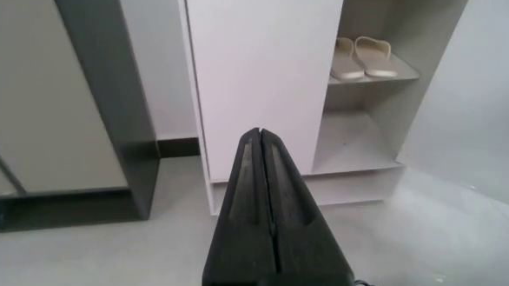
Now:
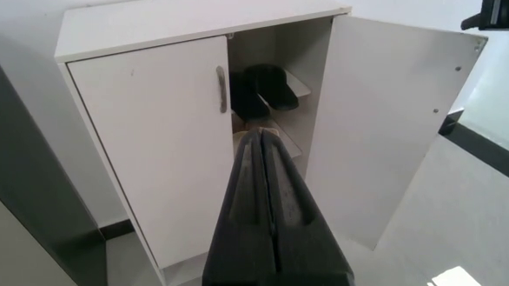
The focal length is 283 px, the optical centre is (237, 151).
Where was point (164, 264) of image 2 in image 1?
[217, 178]
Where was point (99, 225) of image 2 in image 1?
[158, 137]
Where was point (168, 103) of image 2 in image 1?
out of view
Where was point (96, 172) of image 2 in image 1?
[168, 69]
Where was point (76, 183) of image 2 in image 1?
[144, 78]
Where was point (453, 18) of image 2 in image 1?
out of view
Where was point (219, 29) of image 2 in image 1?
out of view
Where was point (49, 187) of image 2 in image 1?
[117, 53]
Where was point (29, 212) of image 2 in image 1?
[91, 52]
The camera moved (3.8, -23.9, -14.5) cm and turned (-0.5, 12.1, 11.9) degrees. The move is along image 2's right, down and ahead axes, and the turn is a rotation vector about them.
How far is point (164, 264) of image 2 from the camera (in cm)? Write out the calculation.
In image 1: (217, 178)
Lens distortion: small
Without the rotation = (217, 178) rotated by (0.5, -12.1, -11.9) degrees = (162, 186)
Parallax in y = 186 − 264 = -78 px
Pixels from centre = 186 − 151 = 35 px
Depth = (focal length × move down − pixels from centre × move ahead) ÷ parallax = (283 × (-23.9) − 35 × (-14.5)) ÷ (-78) = (-6763.7 − (-507.5)) ÷ (-78) = -6256.2 ÷ (-78) = 80.2 cm
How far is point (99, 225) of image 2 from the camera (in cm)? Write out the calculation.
In image 1: (158, 137)
Lens distortion: small
Without the rotation = (158, 137) rotated by (0.5, -12.1, -11.9) degrees = (87, 158)
Parallax in y = 158 − 225 = -67 px
Pixels from centre = 158 − 151 = 7 px
Depth = (focal length × move down − pixels from centre × move ahead) ÷ parallax = (283 × (-23.9) − 7 × (-14.5)) ÷ (-67) = (-6763.7 − (-101.5)) ÷ (-67) = -6662.2 ÷ (-67) = 99.4 cm
